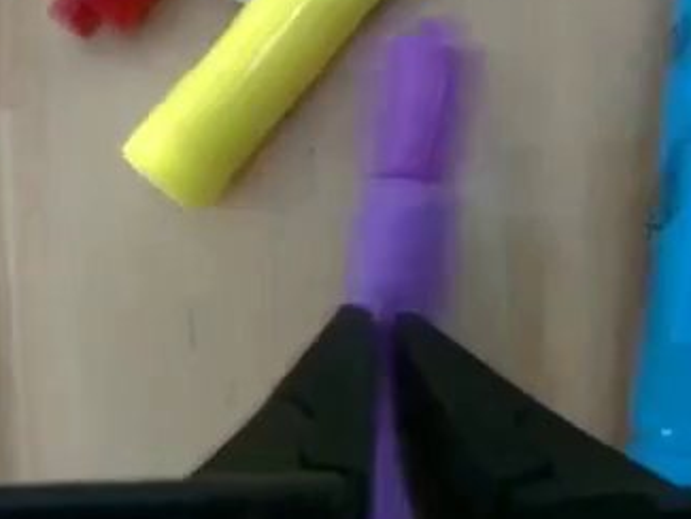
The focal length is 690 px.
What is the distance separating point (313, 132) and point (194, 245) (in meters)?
0.03

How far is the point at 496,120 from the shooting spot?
5.02 inches

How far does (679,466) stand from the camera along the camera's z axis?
0.370 feet

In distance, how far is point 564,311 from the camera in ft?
0.42

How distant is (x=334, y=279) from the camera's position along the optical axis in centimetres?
12.9

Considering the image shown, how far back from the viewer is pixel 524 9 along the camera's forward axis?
0.417ft

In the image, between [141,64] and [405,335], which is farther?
[141,64]

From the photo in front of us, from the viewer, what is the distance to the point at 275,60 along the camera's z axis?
0.12 m

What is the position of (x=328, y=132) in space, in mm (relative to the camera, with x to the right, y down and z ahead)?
(-3, -24, 129)

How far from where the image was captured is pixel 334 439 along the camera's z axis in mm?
67

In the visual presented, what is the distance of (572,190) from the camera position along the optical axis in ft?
0.42

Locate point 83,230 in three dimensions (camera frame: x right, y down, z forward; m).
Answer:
(-0.050, -0.006, 0.131)

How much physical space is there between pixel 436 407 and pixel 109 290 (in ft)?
0.25

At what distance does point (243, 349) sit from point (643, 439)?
0.07 m

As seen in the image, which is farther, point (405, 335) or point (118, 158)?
point (118, 158)

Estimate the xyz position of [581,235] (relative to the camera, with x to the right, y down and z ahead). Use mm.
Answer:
(43, -5, 127)

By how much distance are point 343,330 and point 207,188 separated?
0.04 m

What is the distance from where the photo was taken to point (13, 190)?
131mm

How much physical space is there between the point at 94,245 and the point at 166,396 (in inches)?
1.25
